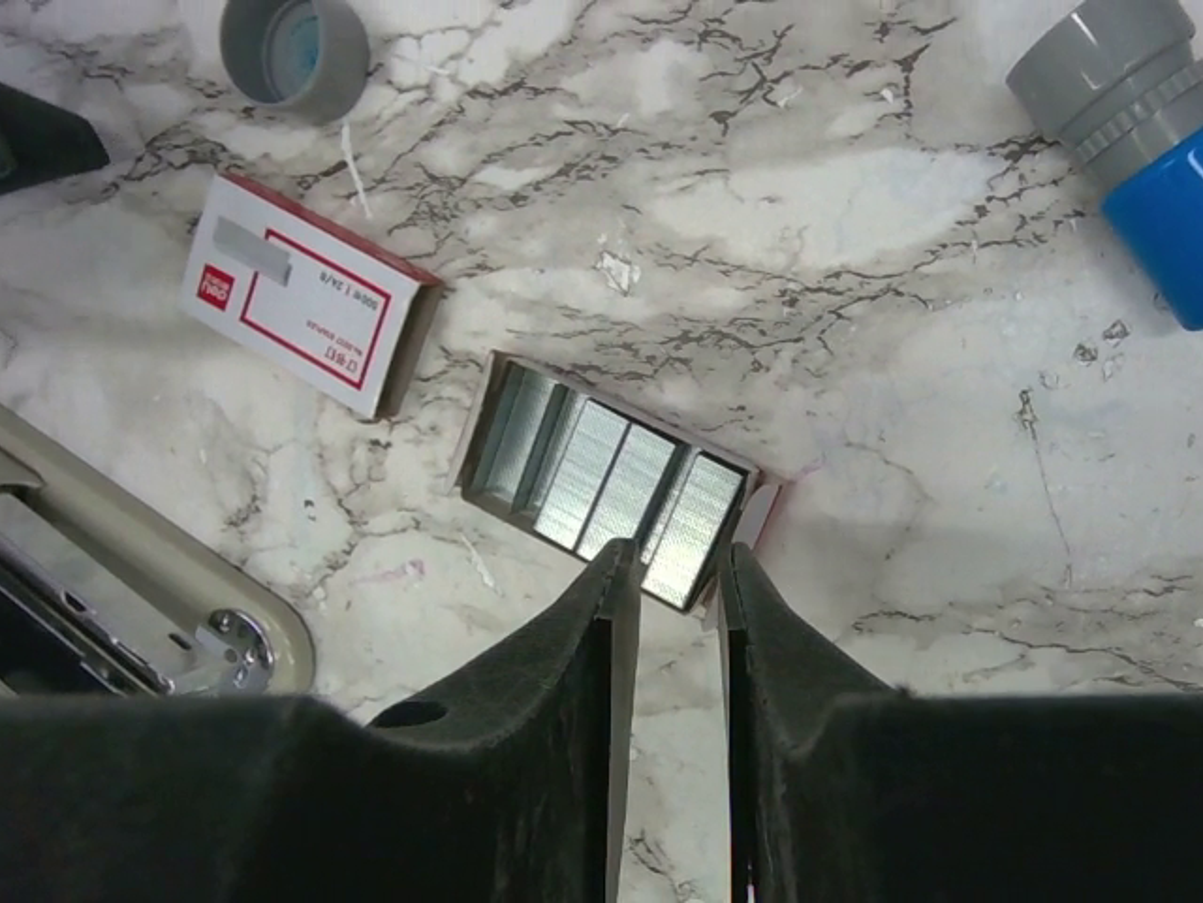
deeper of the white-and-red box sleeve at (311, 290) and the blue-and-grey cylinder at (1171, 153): the white-and-red box sleeve
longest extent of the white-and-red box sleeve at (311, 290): 6.9 cm
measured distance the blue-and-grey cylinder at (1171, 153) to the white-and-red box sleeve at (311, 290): 19.6 cm
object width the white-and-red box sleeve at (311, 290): 4.0 cm
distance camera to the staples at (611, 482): 20.3 cm
